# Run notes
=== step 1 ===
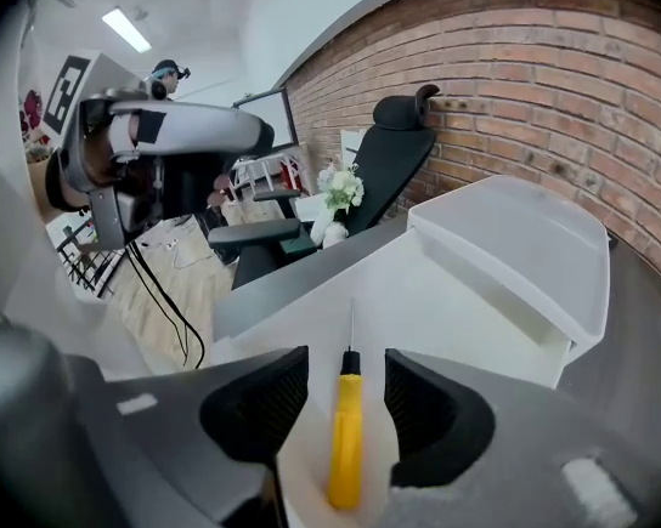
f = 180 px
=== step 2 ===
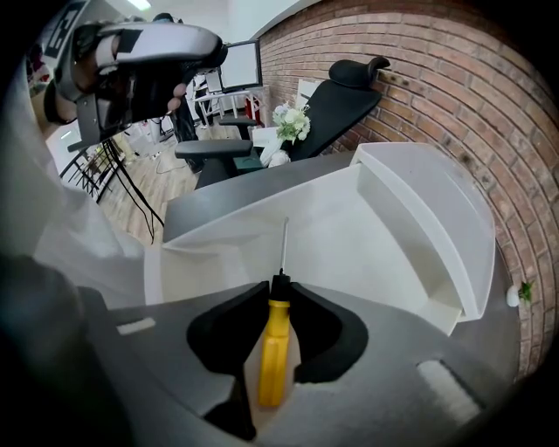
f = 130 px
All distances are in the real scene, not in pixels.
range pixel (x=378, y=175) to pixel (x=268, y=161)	639 mm.
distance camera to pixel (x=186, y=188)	1286 mm.
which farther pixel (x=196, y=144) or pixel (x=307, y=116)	Pixel (x=307, y=116).
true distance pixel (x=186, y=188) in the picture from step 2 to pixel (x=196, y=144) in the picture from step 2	1260 mm.
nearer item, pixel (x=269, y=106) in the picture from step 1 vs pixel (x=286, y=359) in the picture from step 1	Pixel (x=286, y=359) in the picture from step 1.
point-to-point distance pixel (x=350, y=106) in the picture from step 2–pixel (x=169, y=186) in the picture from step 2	1867 mm.
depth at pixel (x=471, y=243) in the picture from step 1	119 mm.
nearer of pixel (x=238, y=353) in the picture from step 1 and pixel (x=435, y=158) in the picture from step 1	Pixel (x=238, y=353) in the picture from step 1.
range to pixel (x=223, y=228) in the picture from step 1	437 mm.
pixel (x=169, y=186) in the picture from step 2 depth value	1321 mm.
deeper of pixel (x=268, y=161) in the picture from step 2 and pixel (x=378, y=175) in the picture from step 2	Pixel (x=268, y=161) in the picture from step 2.
